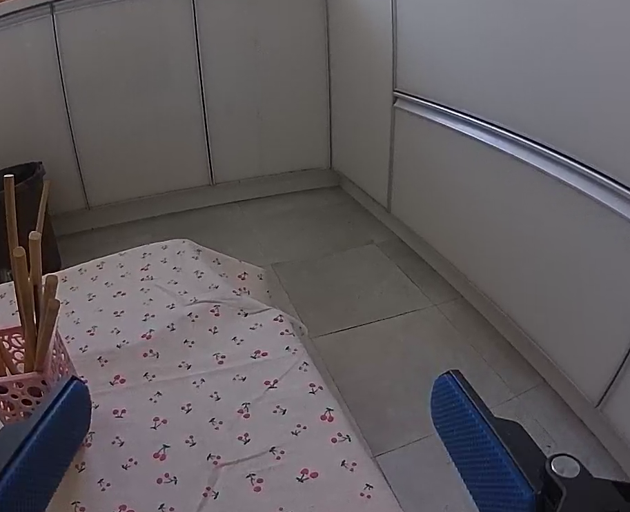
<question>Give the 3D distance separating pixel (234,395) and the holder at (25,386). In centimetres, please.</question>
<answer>approximately 19 cm</answer>
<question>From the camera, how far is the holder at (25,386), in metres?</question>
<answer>approximately 0.26 m</answer>
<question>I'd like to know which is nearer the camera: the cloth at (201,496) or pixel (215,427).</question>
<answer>the cloth at (201,496)</answer>
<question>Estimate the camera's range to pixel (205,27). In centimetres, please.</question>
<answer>approximately 106 cm</answer>
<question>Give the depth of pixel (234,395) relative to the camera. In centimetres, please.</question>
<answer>approximately 39 cm</answer>
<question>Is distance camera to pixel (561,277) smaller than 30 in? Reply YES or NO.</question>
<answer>YES</answer>
